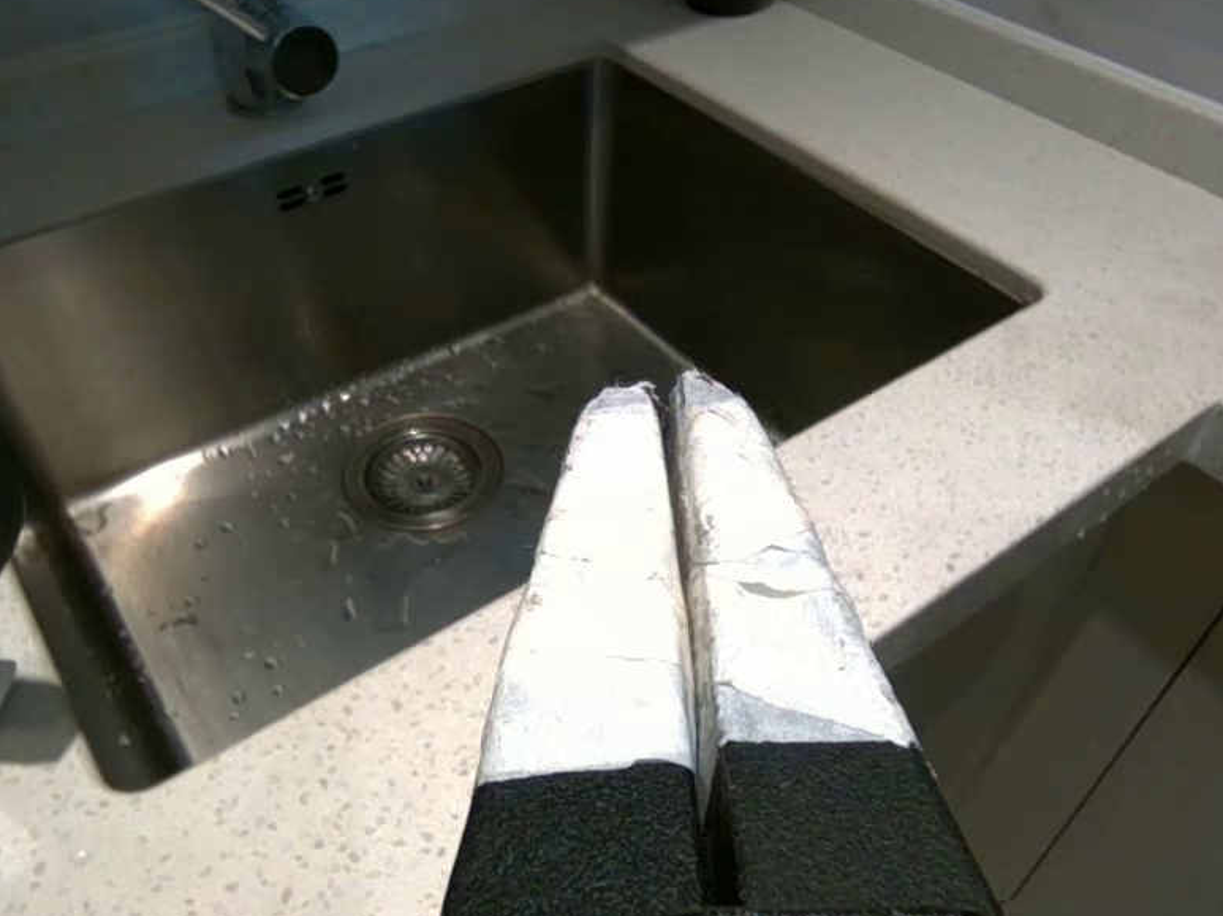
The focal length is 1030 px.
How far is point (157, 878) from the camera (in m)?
0.316
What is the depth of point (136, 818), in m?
0.330
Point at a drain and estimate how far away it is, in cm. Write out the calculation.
Position in the image: (423, 475)
Opposite edges: (347, 473), (500, 473)
Size in pixels = 500 − 347 = 153 px
Actual size ≈ 11.0 cm
Depth = focal length × actual size / size in pixels = 1030 × 11.0 / 153 = 74.1 cm
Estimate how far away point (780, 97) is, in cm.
69.3
